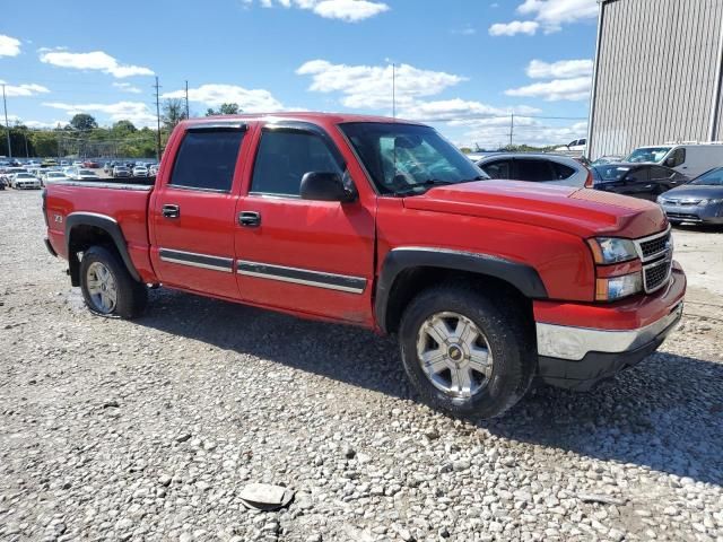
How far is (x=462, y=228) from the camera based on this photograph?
10.5ft

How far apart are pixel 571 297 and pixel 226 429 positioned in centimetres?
209

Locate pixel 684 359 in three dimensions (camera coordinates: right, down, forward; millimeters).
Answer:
(2482, 683, 4387)

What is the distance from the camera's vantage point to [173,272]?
476 centimetres

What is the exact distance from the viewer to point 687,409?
358 centimetres

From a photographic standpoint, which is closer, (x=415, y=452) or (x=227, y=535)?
(x=227, y=535)

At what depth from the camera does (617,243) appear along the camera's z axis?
2.98 metres

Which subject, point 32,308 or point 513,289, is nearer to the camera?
point 513,289

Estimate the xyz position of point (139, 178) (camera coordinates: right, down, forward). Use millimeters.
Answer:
(-2542, -1054, 6527)

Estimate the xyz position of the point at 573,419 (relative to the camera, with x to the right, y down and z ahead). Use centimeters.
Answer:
(129, 91, 348)

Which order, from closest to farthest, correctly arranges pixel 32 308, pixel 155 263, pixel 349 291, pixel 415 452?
pixel 415 452, pixel 349 291, pixel 155 263, pixel 32 308

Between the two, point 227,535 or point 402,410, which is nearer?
point 227,535

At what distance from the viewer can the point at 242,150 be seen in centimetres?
433

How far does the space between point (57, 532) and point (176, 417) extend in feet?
3.57

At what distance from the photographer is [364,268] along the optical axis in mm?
3619

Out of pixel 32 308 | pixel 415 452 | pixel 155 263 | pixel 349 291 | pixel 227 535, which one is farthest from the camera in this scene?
pixel 32 308

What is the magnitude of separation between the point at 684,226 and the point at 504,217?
1140 cm

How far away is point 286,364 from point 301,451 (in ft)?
4.19

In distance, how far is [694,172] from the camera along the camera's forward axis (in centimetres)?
1677

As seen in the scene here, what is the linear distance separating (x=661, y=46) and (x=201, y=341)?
2925 centimetres

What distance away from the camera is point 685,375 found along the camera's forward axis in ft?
13.4

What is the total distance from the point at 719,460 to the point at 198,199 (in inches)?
150

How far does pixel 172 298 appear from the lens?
6.33 m
